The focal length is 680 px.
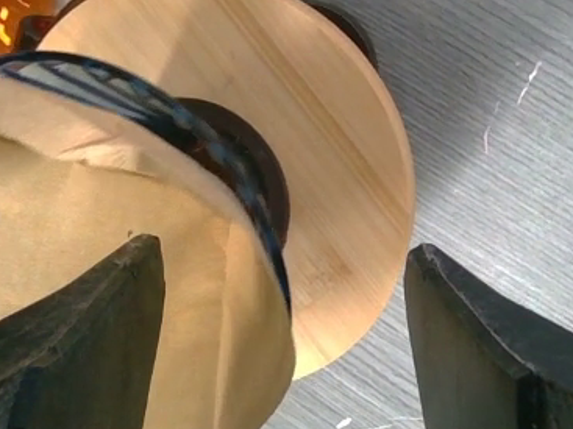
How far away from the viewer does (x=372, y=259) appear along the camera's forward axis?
0.18m

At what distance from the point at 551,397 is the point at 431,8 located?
19.9 cm

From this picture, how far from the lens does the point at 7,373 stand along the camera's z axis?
0.08m

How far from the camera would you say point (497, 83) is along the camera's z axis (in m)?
0.24

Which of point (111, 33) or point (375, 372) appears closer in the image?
point (111, 33)

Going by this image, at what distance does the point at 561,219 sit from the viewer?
253 mm

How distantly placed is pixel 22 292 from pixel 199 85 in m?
0.07

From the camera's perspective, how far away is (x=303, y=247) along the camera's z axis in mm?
184

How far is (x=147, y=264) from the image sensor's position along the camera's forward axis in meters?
0.14

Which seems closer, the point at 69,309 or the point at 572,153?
the point at 69,309

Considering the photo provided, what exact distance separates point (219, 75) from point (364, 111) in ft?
0.13

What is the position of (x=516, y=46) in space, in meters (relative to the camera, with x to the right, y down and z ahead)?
(0.082, -0.060, 0.237)

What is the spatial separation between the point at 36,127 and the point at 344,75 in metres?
0.08

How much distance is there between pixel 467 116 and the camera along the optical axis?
0.25 meters

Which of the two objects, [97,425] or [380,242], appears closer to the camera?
[97,425]

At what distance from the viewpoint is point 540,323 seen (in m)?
0.10

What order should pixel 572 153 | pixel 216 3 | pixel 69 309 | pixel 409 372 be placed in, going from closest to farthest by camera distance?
pixel 69 309 < pixel 216 3 < pixel 572 153 < pixel 409 372

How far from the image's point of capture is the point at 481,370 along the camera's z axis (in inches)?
3.58

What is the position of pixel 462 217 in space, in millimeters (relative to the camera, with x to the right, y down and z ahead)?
(69, 1, 265)

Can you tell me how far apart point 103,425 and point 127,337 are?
0.056 ft

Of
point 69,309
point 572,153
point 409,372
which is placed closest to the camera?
point 69,309

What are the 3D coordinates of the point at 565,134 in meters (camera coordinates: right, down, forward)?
(0.102, -0.029, 0.243)

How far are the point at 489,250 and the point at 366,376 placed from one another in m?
0.08
